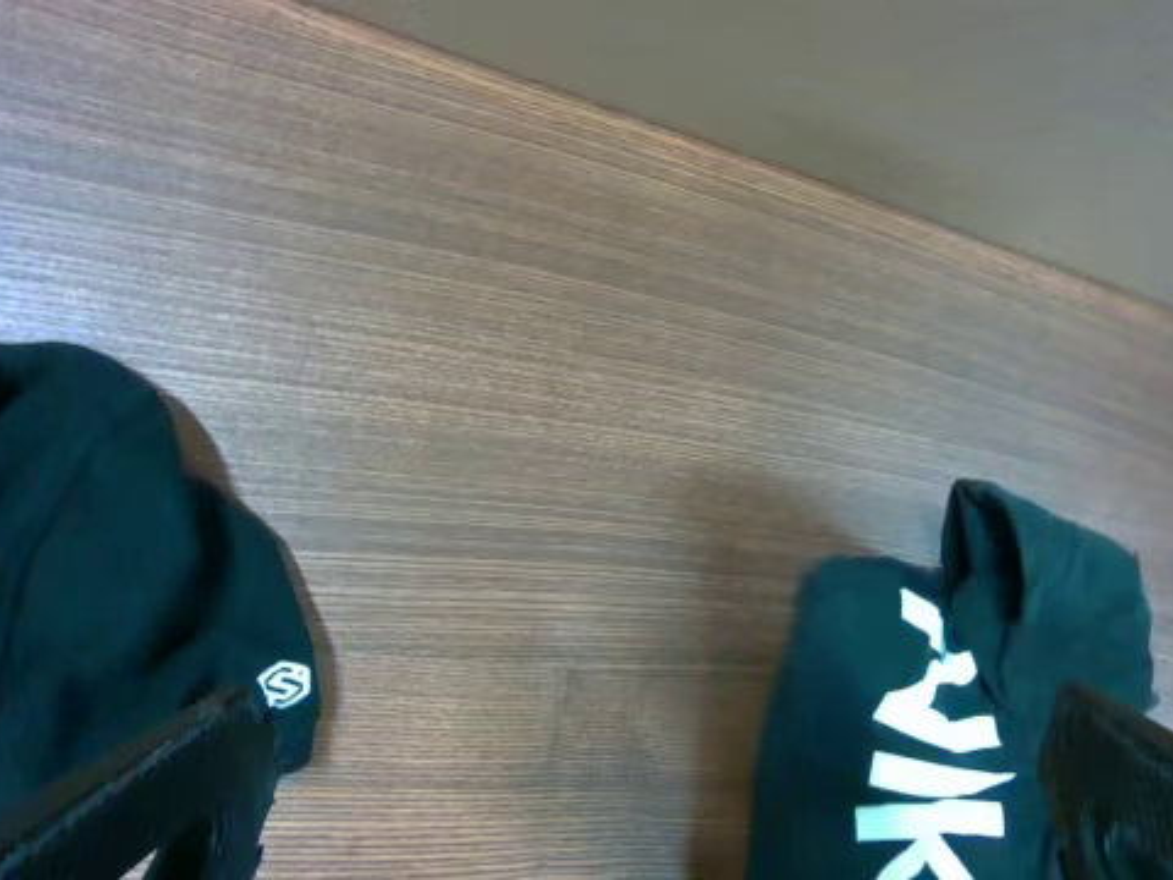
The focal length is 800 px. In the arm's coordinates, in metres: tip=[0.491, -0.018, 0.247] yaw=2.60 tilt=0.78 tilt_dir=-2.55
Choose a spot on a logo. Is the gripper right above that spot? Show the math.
Logo: pixel (287, 675)
Going straight down, the gripper lands at: (421, 657)
Offset right in the image: about -0.049 m
Offset up in the image: about -0.005 m
Image right, in the arm's axes = (cos(yaw), sin(yaw)) = (cos(2.60), sin(2.60)) = (-0.857, 0.516)
Image up, in the arm's axes = (-sin(yaw), cos(yaw)) = (-0.516, -0.857)
Move = offset right * image right + offset up * image up = -0.049 * (-0.857, 0.516) + (-0.005) * (-0.516, -0.857) = (0.045, -0.021) m
New position = tip + move = (0.491, -0.018) + (0.045, -0.021) = (0.536, -0.039) m
Length of the move = sqrt(0.045^2 + (-0.021)^2) = 0.050 m
Lined up (within 0.02 m)? 0.050 >= 0.02, so no
